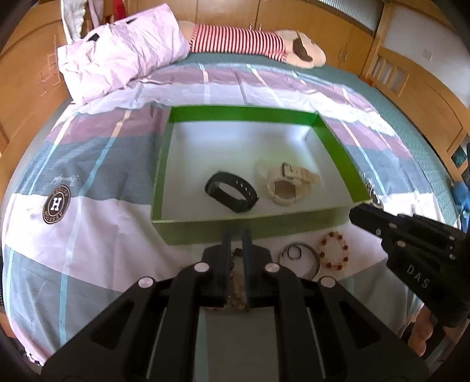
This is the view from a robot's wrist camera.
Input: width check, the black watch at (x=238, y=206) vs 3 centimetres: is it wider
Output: Yes
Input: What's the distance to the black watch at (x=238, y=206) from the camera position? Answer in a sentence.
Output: The camera sees the black watch at (x=238, y=206) at a depth of 24.8 centimetres.
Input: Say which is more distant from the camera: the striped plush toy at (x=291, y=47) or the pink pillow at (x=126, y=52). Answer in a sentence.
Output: In terms of distance to the camera, between the striped plush toy at (x=291, y=47) and the pink pillow at (x=126, y=52) the larger belongs to the striped plush toy.
